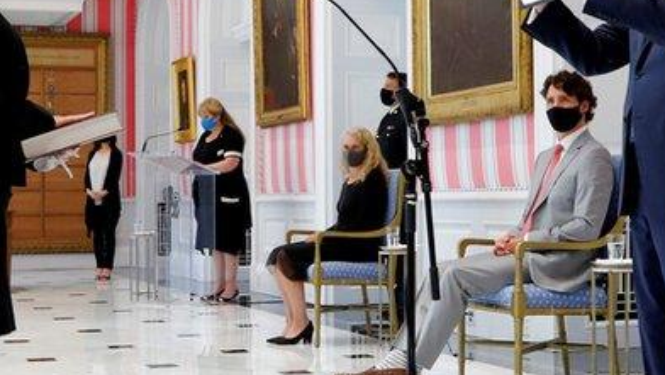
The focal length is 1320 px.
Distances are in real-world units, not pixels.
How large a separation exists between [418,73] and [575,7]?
1.40 metres

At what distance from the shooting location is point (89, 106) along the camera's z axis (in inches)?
573

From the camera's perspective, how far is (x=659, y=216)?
3.10 m

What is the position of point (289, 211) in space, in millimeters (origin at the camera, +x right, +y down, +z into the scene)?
(-324, 176, 9754)

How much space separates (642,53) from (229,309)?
5892 mm

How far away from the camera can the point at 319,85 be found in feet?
29.8

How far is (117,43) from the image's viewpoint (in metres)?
14.3

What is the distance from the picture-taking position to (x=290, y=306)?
691cm

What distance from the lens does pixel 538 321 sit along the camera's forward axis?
6.62 m

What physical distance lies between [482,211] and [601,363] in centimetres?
131

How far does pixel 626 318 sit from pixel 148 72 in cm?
976

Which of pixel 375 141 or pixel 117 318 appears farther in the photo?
pixel 117 318

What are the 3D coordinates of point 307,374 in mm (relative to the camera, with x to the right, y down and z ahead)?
(-109, 811, 5740)

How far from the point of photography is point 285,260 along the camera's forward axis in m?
6.85

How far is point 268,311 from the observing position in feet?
28.3

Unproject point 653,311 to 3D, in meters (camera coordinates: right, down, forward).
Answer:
(0.77, 0.30, 3.22)

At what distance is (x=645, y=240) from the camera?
323 cm

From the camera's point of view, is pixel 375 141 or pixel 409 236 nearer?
pixel 409 236

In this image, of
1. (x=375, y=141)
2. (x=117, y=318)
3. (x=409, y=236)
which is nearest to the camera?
(x=409, y=236)

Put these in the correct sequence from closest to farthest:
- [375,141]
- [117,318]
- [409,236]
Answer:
[409,236], [375,141], [117,318]

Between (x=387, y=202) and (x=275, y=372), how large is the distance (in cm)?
143

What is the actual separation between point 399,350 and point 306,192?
432cm
